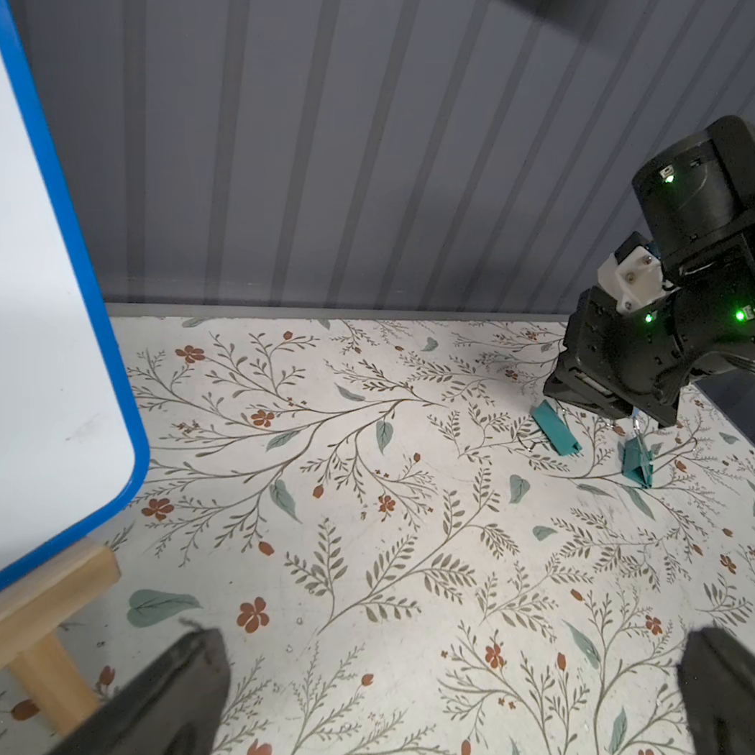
Question: To open up space between the gripper and the teal binder clip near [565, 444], which way should the gripper move sideways?
Answer: Left.

Question: Is the gripper's fingertip position past the teal binder clip after moving 20 centimeters forward? Return a boolean.
Answer: False

